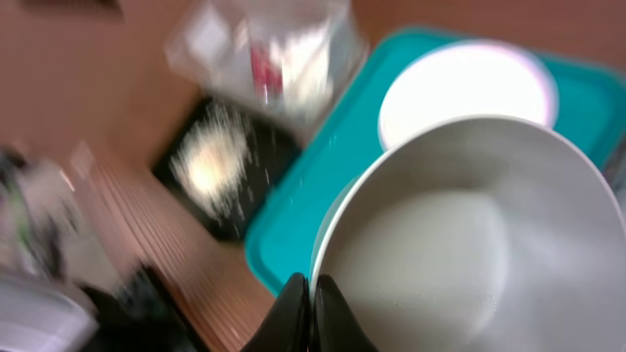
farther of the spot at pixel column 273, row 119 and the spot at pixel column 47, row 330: spot at pixel column 273, row 119
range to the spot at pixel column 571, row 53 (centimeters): 36.7
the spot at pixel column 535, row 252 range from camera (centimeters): 13.7
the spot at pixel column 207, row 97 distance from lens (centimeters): 65.7
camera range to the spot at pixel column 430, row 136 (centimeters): 11.6
